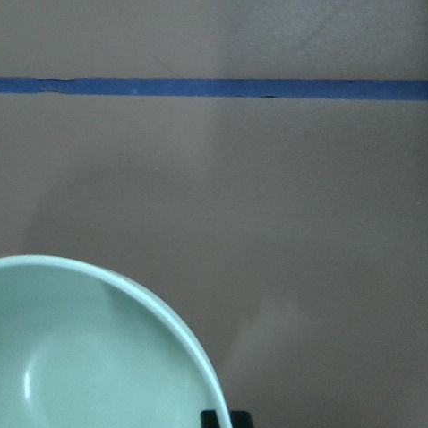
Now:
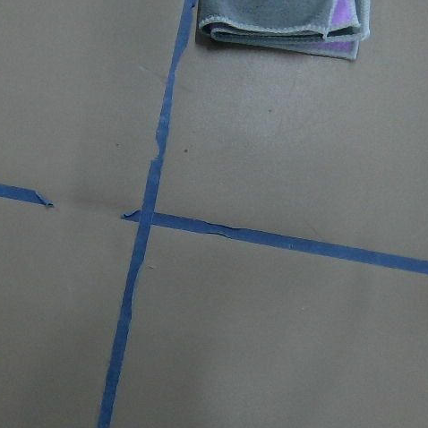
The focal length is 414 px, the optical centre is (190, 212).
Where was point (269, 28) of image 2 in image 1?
out of view
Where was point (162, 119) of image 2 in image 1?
out of view
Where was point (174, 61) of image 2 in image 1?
out of view
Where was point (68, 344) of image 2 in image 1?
out of view
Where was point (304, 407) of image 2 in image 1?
[166, 290]
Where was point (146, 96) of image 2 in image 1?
out of view
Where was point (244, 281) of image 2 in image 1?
[85, 144]
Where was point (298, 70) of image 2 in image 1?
out of view
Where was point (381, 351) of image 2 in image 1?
[261, 211]
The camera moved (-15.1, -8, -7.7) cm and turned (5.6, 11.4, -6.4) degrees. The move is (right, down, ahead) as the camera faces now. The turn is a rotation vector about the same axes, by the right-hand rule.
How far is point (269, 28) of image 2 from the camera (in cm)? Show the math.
Same point in image 1: out of view, so can't triangulate
Estimated depth ≈ 31.9 cm
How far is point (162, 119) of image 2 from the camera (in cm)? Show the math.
Same point in image 1: out of view, so can't triangulate
Estimated depth ≈ 33.0 cm
